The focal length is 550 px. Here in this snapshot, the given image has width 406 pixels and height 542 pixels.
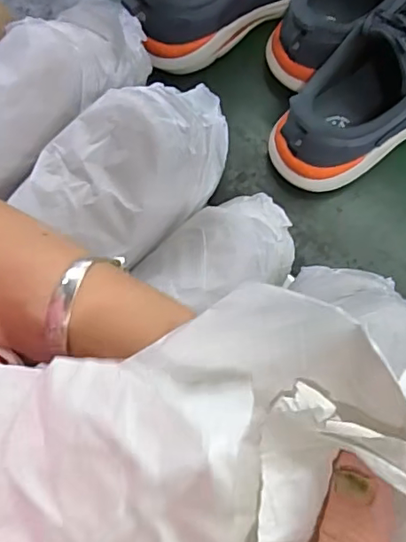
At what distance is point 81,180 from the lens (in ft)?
1.405

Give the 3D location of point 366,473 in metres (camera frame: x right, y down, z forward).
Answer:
(0.053, 0.063, 0.179)

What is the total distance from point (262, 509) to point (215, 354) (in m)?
0.053

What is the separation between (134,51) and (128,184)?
0.172 m

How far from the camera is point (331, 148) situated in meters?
0.485

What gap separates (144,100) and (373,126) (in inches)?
8.15

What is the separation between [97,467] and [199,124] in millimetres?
354

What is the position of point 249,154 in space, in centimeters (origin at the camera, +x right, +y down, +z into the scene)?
(5.0, -12.5, 56.9)

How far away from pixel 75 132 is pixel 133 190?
6.4 cm

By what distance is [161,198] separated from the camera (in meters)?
0.442

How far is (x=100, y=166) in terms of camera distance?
0.425 m

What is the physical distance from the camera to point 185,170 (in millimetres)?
457

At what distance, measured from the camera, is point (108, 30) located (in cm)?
45.7

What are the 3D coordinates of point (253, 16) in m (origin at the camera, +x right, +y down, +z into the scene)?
(0.055, -0.277, 0.567)

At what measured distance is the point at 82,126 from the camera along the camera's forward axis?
42.9cm

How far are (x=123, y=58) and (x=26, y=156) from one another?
0.402 ft

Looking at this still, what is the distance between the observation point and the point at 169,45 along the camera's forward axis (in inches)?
21.83

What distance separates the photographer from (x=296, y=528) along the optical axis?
0.192 meters
